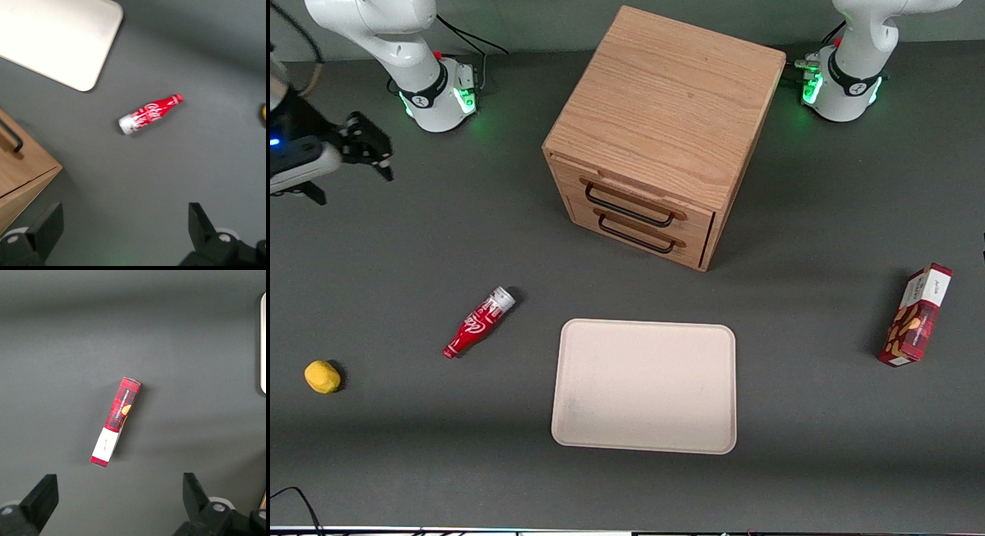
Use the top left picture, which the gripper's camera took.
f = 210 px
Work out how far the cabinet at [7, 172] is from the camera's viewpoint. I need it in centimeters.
Depth: 45.9cm.

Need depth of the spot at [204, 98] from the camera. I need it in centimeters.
It's roughly 62.7cm from the lens.

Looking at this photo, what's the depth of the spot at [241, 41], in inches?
Around 23.8in.

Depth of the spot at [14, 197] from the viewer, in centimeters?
The spot at [14, 197] sits about 42.6cm away.

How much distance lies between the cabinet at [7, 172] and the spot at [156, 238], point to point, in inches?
Best guess: 19.0in.

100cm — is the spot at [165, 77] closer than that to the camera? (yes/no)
Yes

